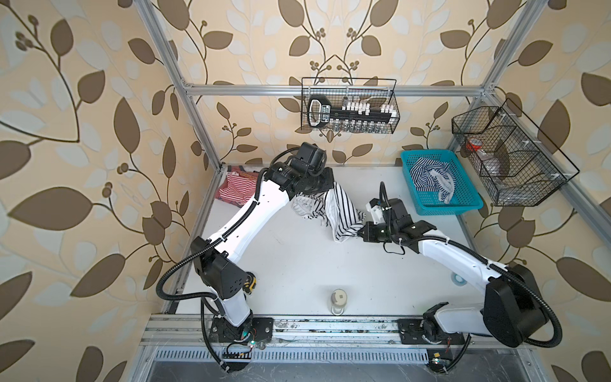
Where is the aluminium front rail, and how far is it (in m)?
(295, 340), 0.741 m
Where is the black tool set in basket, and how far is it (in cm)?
(347, 115), 85.1 cm
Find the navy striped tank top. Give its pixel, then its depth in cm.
(427, 175), 113.8 cm
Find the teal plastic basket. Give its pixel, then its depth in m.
(440, 183), 1.094 m
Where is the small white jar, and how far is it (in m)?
(339, 297), 0.722 m
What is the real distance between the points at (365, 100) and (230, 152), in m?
0.713
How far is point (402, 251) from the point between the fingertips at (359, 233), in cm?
18.5
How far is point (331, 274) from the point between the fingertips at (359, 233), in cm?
19.6
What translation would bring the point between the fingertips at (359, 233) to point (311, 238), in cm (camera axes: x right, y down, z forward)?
-17.7, 4.2, 10.9
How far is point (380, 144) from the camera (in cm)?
116.2
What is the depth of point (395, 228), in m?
0.662
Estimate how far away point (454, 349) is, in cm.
72.9
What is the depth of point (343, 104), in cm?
82.4
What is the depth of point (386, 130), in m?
0.906
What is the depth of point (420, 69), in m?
0.884
